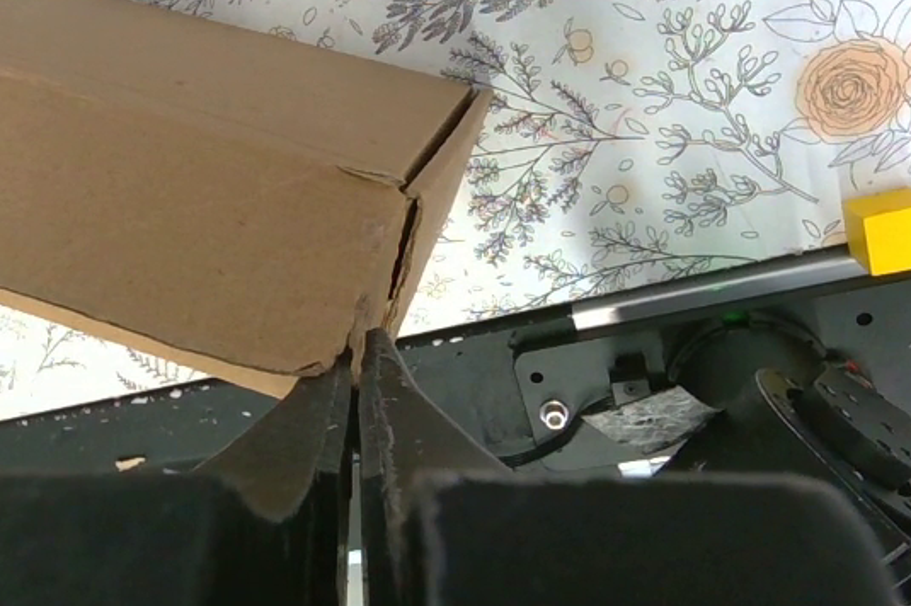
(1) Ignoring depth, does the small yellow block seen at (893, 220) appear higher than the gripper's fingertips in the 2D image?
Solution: Yes
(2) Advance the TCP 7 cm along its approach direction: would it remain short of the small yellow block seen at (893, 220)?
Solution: Yes
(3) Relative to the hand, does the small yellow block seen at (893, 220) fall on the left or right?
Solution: Right
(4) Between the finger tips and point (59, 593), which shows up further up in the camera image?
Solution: The finger tips
